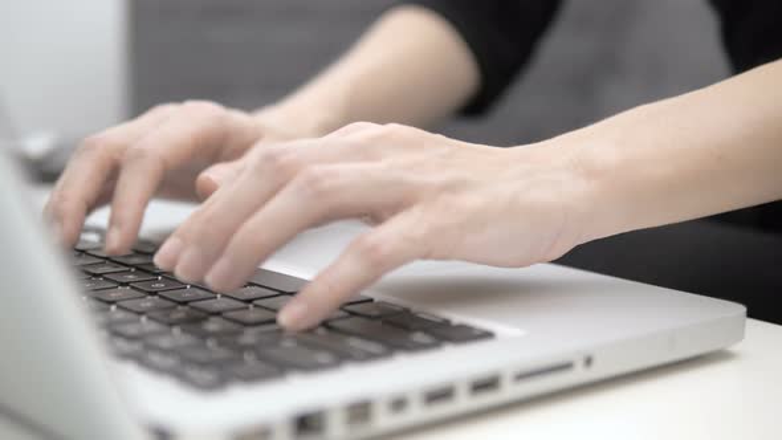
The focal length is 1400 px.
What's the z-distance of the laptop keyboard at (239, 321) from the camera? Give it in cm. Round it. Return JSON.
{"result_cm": 59}
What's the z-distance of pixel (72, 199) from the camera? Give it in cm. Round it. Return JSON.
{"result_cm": 77}
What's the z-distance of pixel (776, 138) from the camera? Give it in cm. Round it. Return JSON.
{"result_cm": 71}
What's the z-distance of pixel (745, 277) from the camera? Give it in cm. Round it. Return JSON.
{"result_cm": 78}
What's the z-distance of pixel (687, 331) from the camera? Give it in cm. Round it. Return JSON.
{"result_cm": 62}
